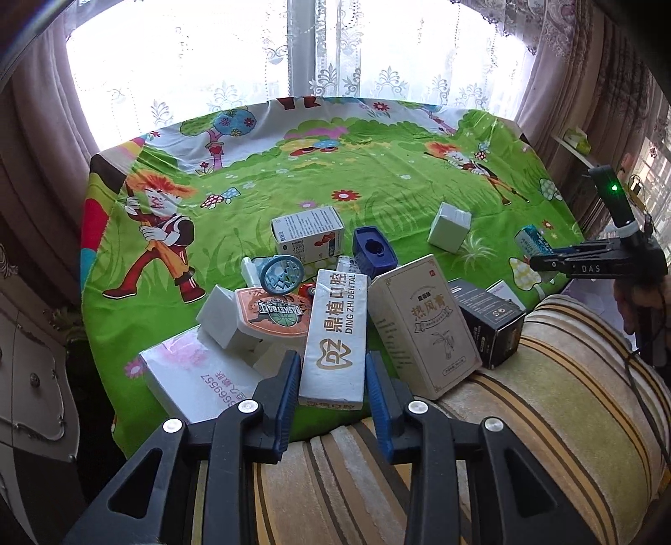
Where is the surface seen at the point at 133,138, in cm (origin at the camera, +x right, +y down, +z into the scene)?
(-37.2, -28.5, 31.6)

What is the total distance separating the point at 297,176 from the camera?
0.39 metres

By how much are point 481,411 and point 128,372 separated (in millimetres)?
270

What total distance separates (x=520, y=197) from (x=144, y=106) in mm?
879

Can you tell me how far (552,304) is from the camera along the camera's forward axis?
21.7cm

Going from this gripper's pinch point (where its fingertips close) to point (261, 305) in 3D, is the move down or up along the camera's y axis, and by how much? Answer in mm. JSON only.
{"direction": "up", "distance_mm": 24}

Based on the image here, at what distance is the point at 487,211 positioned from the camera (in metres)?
0.36

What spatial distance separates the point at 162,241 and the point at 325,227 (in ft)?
0.70

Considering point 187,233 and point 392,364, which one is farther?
point 187,233

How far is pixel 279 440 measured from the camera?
0.07 metres

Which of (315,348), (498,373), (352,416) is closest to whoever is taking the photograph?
(315,348)

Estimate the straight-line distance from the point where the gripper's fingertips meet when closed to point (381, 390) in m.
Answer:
0.05

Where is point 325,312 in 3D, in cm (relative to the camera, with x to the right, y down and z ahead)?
(-0.3, 1.1, 12.6)

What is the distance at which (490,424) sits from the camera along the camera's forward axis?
0.201ft

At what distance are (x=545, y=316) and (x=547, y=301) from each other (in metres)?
0.06

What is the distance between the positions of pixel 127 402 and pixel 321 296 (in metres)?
0.19

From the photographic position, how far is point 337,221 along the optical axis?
0.839 ft

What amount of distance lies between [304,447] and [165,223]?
32.6 centimetres

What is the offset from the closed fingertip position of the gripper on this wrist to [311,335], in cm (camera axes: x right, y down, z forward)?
(-0.9, -1.4, -1.4)

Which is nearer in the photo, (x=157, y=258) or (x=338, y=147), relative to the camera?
(x=157, y=258)

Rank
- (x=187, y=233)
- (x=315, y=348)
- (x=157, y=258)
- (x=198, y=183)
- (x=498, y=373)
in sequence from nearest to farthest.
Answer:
1. (x=315, y=348)
2. (x=498, y=373)
3. (x=157, y=258)
4. (x=187, y=233)
5. (x=198, y=183)

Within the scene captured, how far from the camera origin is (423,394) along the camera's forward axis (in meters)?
0.17

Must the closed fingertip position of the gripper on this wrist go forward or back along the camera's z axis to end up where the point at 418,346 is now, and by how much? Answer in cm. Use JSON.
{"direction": "forward", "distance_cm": 3.4}

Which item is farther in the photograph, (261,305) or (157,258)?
(157,258)

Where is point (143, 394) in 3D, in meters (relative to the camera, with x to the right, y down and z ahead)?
(-0.151, 0.084, 0.155)

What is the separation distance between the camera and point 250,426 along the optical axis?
69 millimetres

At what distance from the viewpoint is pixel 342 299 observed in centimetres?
13.3
